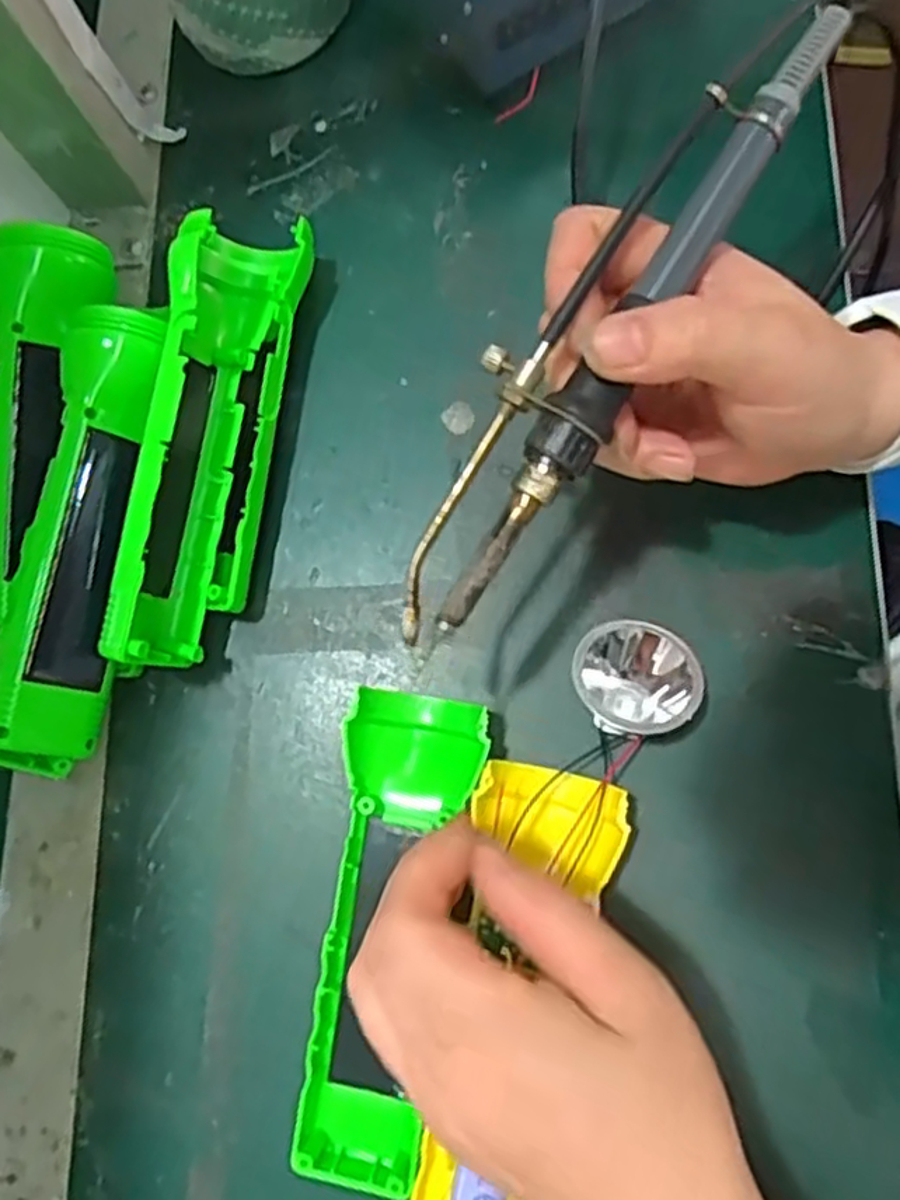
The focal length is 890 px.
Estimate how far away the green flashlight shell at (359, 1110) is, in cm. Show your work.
Edges: (423, 696), (337, 1188)
True size ≈ 18.2 cm
Size in pixels = sqrt((423 - 337)^2 + (1188 - 696)^2) = 499 px
Distance = focal length * true size / size in pixels = 890 * 18.2 / 499 = 32.5 cm
